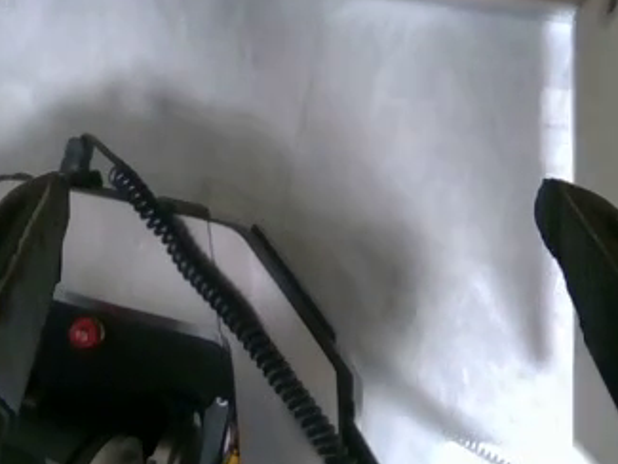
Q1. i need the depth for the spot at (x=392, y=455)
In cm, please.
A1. It's about 73.7 centimeters away.

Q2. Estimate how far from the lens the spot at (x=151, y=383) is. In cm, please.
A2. Approximately 52.9 centimeters.

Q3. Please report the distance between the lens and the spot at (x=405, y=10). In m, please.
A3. It's 0.714 meters away.

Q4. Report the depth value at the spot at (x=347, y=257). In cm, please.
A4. It's 74.1 centimeters away.

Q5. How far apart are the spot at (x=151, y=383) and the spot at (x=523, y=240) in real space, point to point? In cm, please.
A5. Estimated: 43.6 centimeters.

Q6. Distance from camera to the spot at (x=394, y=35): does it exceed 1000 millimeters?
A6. no

